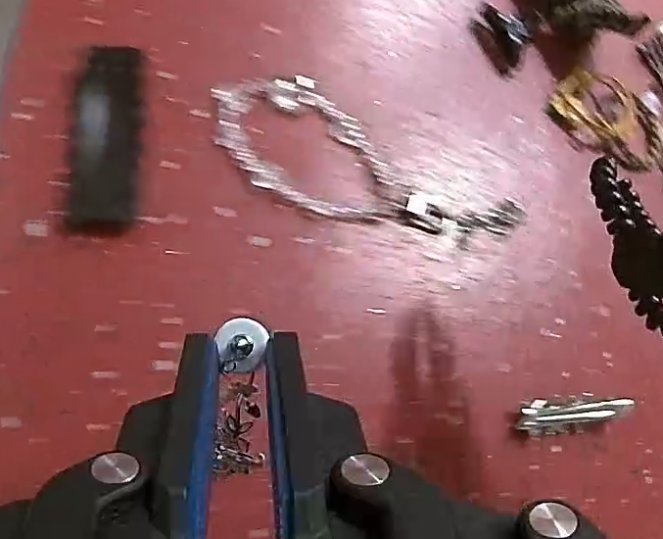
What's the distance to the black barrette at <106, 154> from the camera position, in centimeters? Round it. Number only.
22
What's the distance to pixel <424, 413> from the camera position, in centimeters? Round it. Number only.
23
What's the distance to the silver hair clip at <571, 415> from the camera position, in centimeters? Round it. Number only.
25
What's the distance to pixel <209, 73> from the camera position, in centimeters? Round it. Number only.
25
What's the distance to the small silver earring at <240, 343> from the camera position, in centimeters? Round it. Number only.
12
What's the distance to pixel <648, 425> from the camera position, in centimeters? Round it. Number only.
27
